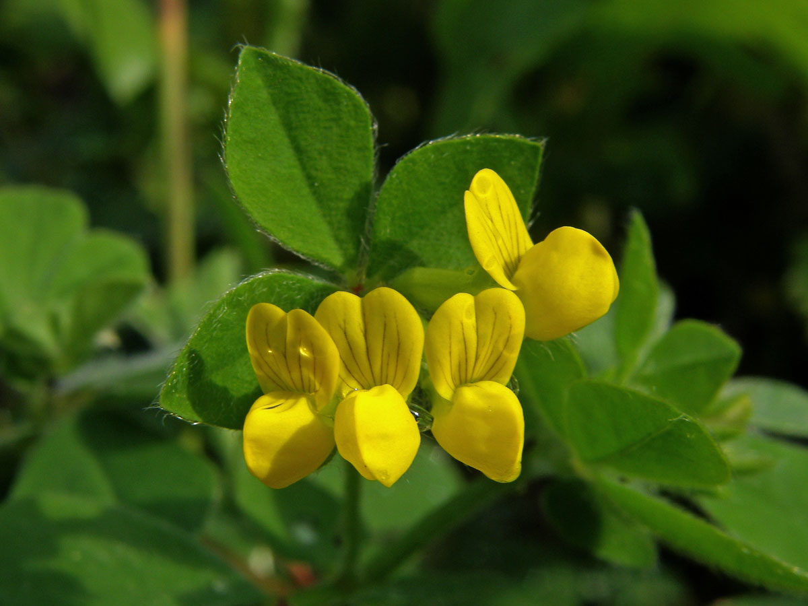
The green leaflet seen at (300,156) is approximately 9 millimeters in width.
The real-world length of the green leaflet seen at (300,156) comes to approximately 15 millimeters.
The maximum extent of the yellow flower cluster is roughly 24 millimeters.
